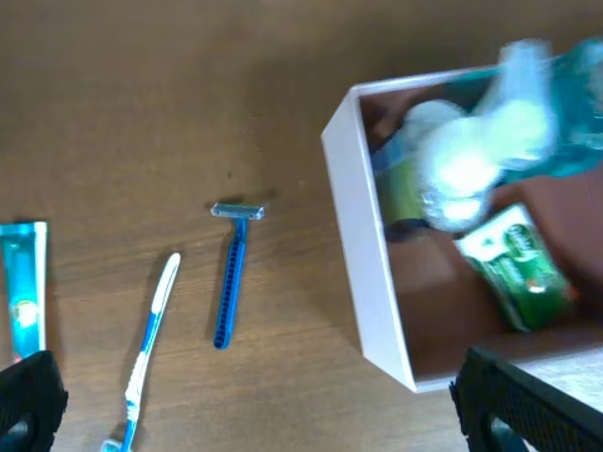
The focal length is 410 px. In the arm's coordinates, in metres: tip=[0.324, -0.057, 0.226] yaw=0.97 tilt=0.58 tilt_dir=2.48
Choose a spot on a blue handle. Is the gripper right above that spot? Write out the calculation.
Blue handle: pixel (231, 283)
Where the gripper would land: (249, 304)
Gap right in the image ≈ -0.014 m
Gap up in the image ≈ 0.017 m
Image right, in the arm's axes = (cos(yaw), sin(yaw)) = (cos(0.97), sin(0.97)) = (0.565, 0.825)
Image up, in the arm's axes = (-sin(yaw), cos(yaw)) = (-0.825, 0.565)
Move = gap right × image right + gap up × image up = -0.014 × (0.565, 0.825) + 0.017 × (-0.825, 0.565) = (-0.022, -0.002) m
New position = tip + move = (0.324, -0.057) + (-0.022, -0.002) = (0.302, -0.059) m
Length of the move = √((-0.022)² + (-0.002)²) = 0.022 m
Lined up (within 0.02 m)? 0.022 ≥ 0.02, so no
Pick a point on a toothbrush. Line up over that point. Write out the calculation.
Toothbrush: pixel (158, 301)
Where the gripper would land: (249, 304)
Gap right in the image ≈ -0.070 m
Gap up in the image ≈ 0.003 m
Image right, in the arm's axes = (cos(yaw), sin(yaw)) = (cos(0.97), sin(0.97)) = (0.565, 0.825)
Image up, in the arm's axes = (-sin(yaw), cos(yaw)) = (-0.825, 0.565)
Move = gap right × image right + gap up × image up = -0.070 × (0.565, 0.825) + 0.003 × (-0.825, 0.565) = (-0.042, -0.056) m
New position = tip + move = (0.324, -0.057) + (-0.042, -0.056) = (0.282, -0.113) m
Length of the move = √((-0.042)² + (-0.056)²) = 0.070 m
Lined up to begin with (within 0.02 m)? 0.070 ≥ 0.02, so no
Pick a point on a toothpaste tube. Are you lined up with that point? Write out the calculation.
Toothpaste tube: pixel (23, 236)
Where the gripper would land: (249, 304)
Gap right in the image ≈ -0.177 m
Gap up in the image ≈ 0.052 m
Image right, in the arm's axes = (cos(yaw), sin(yaw)) = (cos(0.97), sin(0.97)) = (0.565, 0.825)
Image up, in the arm's axes = (-sin(yaw), cos(yaw)) = (-0.825, 0.565)
Move = gap right × image right + gap up × image up = -0.177 × (0.565, 0.825) + 0.052 × (-0.825, 0.565) = (-0.143, -0.117) m
New position = tip + move = (0.324, -0.057) + (-0.143, -0.117) = (0.181, -0.174) m
Length of the move = √((-0.143)² + (-0.117)²) = 0.185 m
Lined up (within 0.02 m)? 0.185 ≥ 0.02, so no
